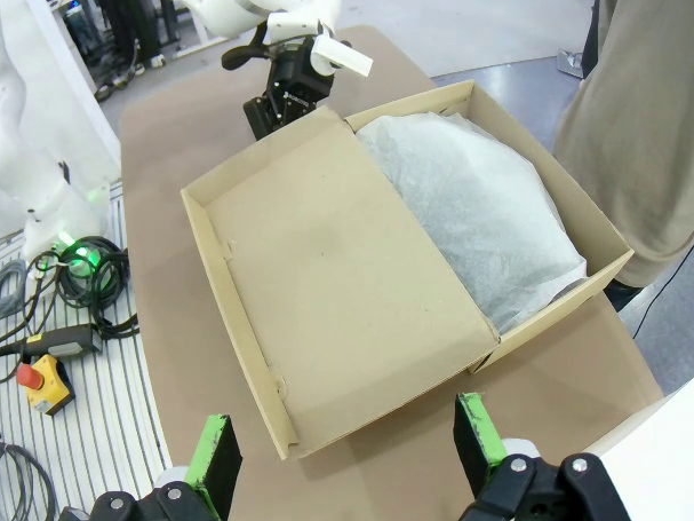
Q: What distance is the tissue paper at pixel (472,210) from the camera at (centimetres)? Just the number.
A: 43.4
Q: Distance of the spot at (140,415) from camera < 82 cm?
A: Yes.
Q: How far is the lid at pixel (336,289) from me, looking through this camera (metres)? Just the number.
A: 0.423
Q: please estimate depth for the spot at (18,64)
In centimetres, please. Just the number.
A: 115.2
